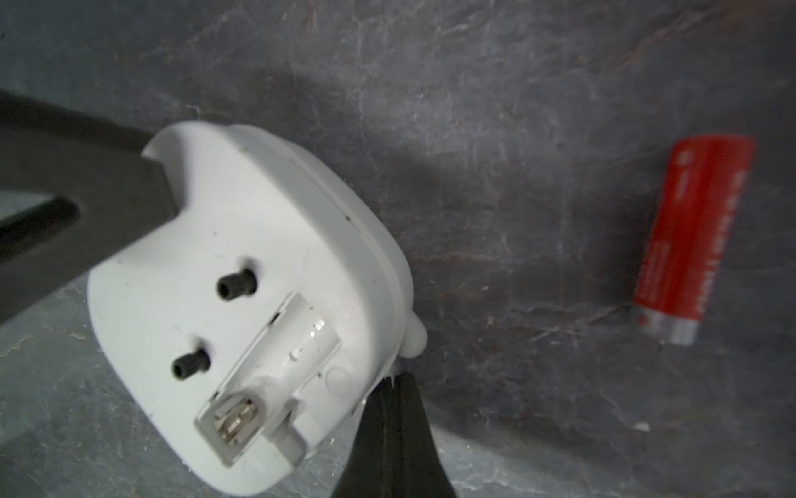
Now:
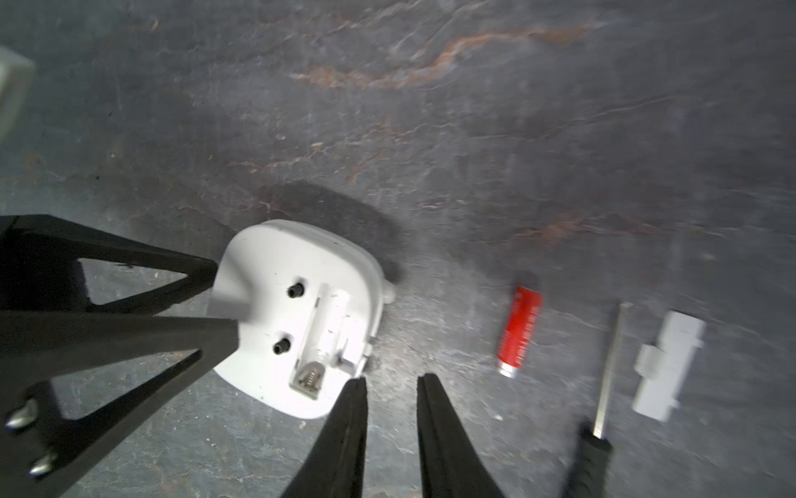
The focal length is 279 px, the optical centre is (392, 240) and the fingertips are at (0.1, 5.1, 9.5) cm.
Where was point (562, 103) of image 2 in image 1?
out of view
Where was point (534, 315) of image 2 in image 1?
[738, 194]
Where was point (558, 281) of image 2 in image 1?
[783, 114]
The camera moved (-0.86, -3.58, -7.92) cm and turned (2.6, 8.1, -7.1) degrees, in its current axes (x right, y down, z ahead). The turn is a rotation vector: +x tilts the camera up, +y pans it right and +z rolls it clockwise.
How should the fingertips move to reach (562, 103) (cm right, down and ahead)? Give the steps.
Match in image 1: out of view, so can't triangulate
Estimated depth ≈ 15.7 cm
Right of the camera ≈ 9.6 cm
Down from the camera ≈ -7.2 cm
From the fingertips = (right, down, depth) - fingertips = (9.6, -7.2, 15.7) - (0.1, 5.1, 9.5) = (9.5, -12.3, 6.2) cm
If I closed now, would that point be between the fingertips? no
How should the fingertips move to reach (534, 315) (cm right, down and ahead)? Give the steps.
Match in image 1: (738, 194)
Lens distortion: small
With the camera's turn undone = (738, 194) rotated by (-2.6, -8.1, 7.1) degrees = (653, 247)
Disparity in x = 653 - 534 = 119 px
Pixels from centre = 653 - 392 = 261 px
Depth = (focal length * move right - pixels from centre * move ahead) / disparity = (279 * (-0.86) - 261 * (-7.92)) / 119 = (-239.94 - (-2067.12)) / 119 = 1827.18 / 119 = 15.4 cm
Right of the camera ≈ 7.9 cm
Down from the camera ≈ 3.9 cm
From the fingertips = (right, down, depth) - fingertips = (7.9, 3.9, 15.4) - (0.1, 5.1, 9.5) = (7.8, -1.2, 5.9) cm
If I closed now, would that point be between the fingertips? no
